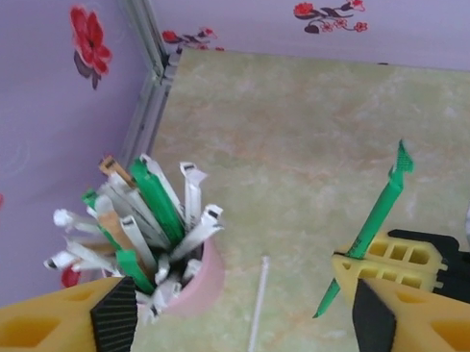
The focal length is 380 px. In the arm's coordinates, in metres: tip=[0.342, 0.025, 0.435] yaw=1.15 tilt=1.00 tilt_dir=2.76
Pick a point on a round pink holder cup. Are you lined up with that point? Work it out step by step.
Round pink holder cup: at (199, 294)
Where the gripper would land if lowered straight down: (263, 340)
Gap right in the picture ≈ -0.065 m
Gap up in the picture ≈ 0.038 m
Picture right, in the arm's axes = (cos(yaw), sin(yaw)) = (cos(1.15), sin(1.15)) = (0.408, 0.913)
Picture up, in the arm's axes = (-sin(yaw), cos(yaw)) = (-0.913, 0.408)
Move = gap right × picture right + gap up × picture up = -0.065 × (0.408, 0.913) + 0.038 × (-0.913, 0.408) = (-0.061, -0.044) m
Goal = tip + move = (0.342, 0.025) + (-0.061, -0.044) = (0.281, -0.019) m
Length of the move = √((-0.061)² + (-0.044)²) = 0.075 m
Lined up (within 0.02 m)? 0.075 ≥ 0.02, so no
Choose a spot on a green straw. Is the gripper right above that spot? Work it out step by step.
Green straw: at (379, 213)
Where the gripper would land if lowered straight down: (263, 340)
Gap right in the picture ≈ 0.068 m
Gap up in the picture ≈ 0.051 m
Picture right, in the arm's axes = (cos(yaw), sin(yaw)) = (cos(1.15), sin(1.15)) = (0.408, 0.913)
Picture up, in the arm's axes = (-sin(yaw), cos(yaw)) = (-0.913, 0.408)
Move = gap right × picture right + gap up × picture up = 0.068 × (0.408, 0.913) + 0.051 × (-0.913, 0.408) = (-0.019, 0.083) m
Goal = tip + move = (0.342, 0.025) + (-0.019, 0.083) = (0.323, 0.108) m
Length of the move = √((-0.019)² + 0.083²) = 0.085 m
Lined up (within 0.02 m)? 0.085 ≥ 0.02, so no
